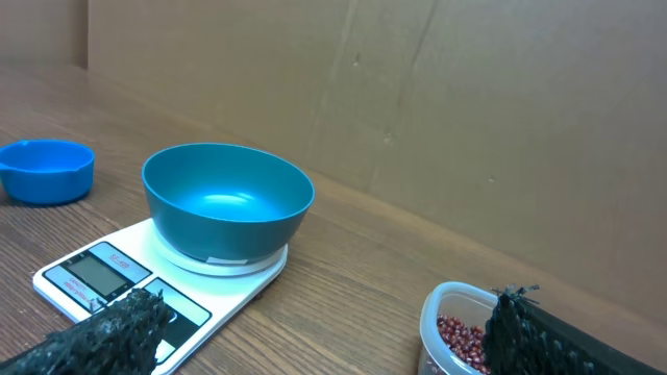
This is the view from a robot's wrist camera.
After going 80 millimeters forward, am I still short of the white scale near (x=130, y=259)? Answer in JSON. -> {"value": true}
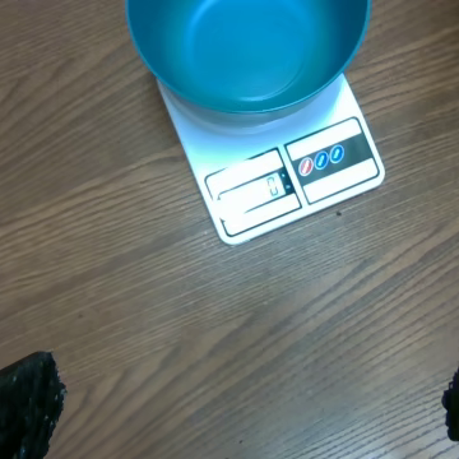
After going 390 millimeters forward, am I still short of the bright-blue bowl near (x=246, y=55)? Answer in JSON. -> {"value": false}
